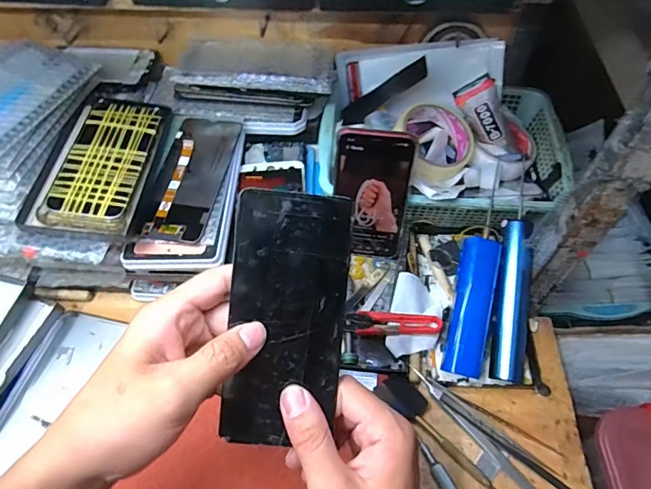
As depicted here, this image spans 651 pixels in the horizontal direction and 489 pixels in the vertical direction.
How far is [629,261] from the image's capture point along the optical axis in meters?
0.595

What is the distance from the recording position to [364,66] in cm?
51.6

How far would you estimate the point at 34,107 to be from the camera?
1.345 ft

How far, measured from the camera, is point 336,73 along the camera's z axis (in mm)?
529

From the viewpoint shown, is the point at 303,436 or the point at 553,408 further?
the point at 553,408

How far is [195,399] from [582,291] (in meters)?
0.529

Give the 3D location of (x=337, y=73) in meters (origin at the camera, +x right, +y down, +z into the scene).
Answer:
(0.015, -0.205, 0.528)

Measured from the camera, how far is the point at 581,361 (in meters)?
0.504

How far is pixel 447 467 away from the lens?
37.9 centimetres

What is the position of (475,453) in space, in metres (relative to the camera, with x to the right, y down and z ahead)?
(0.131, 0.183, 0.386)

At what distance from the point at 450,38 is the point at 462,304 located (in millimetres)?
286

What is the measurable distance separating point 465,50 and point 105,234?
16.46 inches

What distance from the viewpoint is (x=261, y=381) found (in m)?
0.277

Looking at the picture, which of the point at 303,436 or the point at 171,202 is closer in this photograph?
the point at 303,436

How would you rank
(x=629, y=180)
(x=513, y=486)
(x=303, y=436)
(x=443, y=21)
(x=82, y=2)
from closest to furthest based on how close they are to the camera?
(x=303, y=436) < (x=629, y=180) < (x=513, y=486) < (x=82, y=2) < (x=443, y=21)

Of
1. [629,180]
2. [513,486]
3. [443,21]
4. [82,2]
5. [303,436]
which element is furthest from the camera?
[443,21]

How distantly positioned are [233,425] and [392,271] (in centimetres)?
25.9

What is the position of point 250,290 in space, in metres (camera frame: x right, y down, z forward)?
(-0.047, 0.029, 0.274)

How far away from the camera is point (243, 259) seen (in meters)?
0.273

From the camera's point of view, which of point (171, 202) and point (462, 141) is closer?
point (171, 202)

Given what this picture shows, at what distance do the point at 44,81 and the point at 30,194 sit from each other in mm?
113

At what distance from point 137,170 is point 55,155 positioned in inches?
3.23

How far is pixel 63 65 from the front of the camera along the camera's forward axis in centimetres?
44.3
